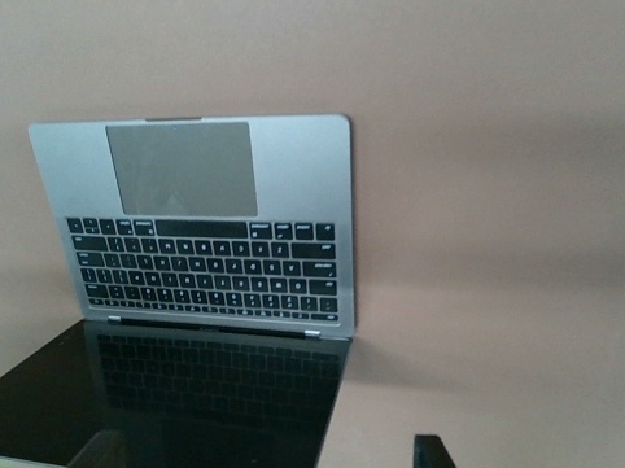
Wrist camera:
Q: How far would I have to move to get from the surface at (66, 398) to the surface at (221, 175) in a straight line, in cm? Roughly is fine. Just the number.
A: 23
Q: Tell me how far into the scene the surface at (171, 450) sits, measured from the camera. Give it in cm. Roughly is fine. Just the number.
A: 34
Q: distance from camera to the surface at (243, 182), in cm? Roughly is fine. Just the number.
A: 44
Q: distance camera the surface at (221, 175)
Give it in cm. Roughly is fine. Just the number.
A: 44
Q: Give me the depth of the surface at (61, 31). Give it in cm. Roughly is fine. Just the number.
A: 44
